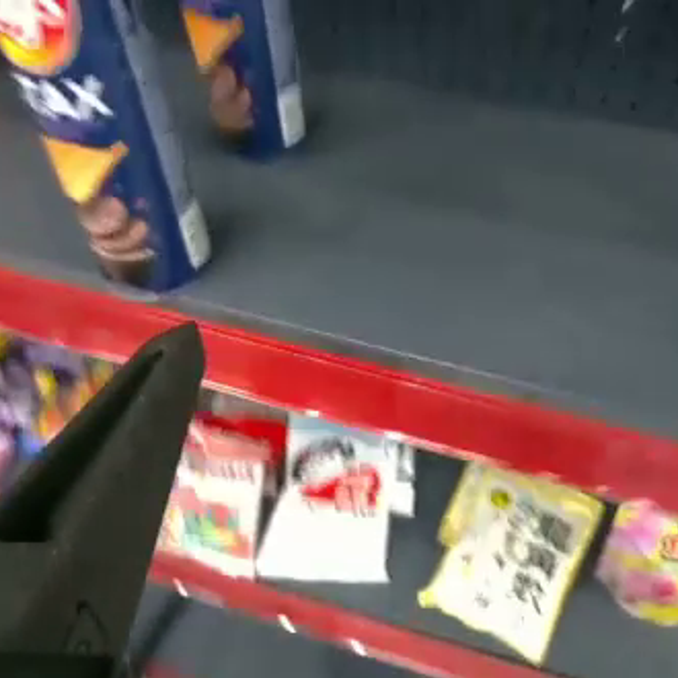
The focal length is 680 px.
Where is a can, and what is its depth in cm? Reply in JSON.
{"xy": [72, 42], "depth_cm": 26.1}
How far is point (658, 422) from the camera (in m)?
0.340
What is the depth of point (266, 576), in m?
0.712
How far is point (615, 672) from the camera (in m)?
0.669
